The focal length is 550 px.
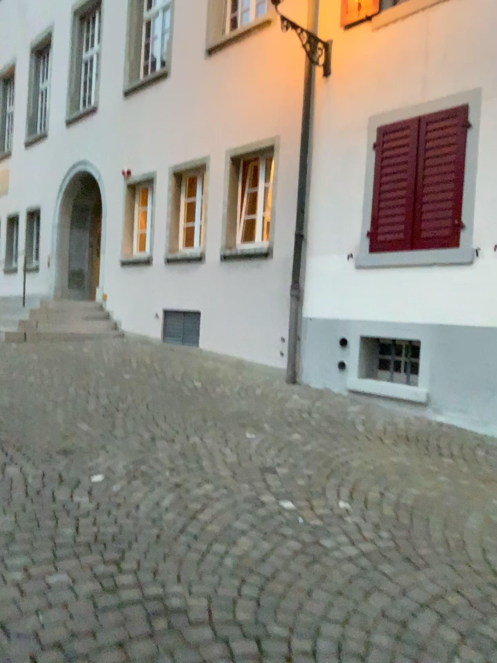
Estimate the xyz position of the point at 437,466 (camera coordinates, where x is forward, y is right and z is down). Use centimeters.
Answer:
(431, 149, 111)

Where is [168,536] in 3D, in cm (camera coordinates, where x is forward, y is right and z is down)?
(285, -41, 110)

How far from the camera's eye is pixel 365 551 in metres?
2.85

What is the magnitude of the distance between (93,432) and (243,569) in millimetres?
2441

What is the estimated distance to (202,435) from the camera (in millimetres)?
4738

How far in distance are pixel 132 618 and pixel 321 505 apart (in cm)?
160

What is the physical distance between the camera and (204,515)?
3.15m

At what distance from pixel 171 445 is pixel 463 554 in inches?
92.2

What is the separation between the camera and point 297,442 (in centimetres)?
472

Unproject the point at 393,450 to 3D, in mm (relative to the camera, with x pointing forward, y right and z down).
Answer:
(4668, 1241, 1074)

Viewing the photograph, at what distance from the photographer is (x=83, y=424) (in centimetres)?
485

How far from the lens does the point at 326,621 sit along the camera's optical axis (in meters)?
2.22

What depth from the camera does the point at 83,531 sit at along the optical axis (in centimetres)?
283

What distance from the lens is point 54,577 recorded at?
2.36 meters

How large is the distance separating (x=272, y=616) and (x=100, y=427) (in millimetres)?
2947

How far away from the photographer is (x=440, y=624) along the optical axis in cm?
227
